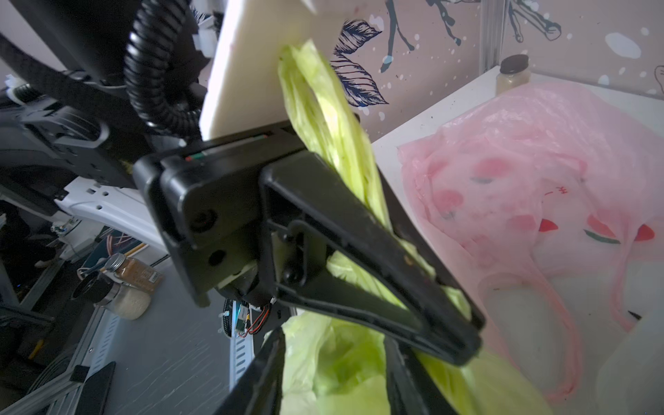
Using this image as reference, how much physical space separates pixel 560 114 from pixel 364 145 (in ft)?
1.61

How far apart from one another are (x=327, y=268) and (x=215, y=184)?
0.06 m

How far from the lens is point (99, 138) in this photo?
0.483 ft

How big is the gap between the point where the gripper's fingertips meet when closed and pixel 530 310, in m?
0.32

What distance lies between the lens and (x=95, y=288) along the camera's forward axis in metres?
0.50

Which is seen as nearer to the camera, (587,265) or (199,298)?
(199,298)

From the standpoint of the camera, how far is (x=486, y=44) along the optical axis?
64.8 cm

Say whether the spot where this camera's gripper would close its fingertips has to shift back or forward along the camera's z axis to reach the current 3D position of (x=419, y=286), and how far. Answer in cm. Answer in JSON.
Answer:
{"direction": "back", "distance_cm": 2.4}

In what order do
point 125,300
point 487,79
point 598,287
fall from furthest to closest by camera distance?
point 487,79
point 125,300
point 598,287

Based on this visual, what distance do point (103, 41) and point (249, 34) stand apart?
84mm

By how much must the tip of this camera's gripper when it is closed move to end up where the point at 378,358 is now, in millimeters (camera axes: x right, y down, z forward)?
(20, 15, 12)

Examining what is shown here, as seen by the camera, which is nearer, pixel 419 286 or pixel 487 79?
pixel 419 286

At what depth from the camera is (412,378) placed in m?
0.07

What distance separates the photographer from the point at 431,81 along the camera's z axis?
66.9 centimetres

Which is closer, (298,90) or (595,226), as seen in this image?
(298,90)

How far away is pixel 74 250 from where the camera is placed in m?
0.96

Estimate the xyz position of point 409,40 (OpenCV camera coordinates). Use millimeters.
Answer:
(195, -388, 591)

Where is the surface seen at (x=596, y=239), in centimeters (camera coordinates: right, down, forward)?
(34.7, 4.2, 30.7)

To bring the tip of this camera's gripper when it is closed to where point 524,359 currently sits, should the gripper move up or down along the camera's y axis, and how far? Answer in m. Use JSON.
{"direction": "down", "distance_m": 0.113}

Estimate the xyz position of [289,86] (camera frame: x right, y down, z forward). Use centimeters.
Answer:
(-1.4, -3.7, 7.8)

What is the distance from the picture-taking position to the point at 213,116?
7.8 cm

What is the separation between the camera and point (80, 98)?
0.12 m

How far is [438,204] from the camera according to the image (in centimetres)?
42.9

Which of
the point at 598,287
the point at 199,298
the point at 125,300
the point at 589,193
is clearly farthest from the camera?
the point at 125,300

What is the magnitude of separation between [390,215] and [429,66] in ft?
2.33

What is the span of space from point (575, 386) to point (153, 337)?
27.57 inches

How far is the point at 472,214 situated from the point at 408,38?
45.2 centimetres
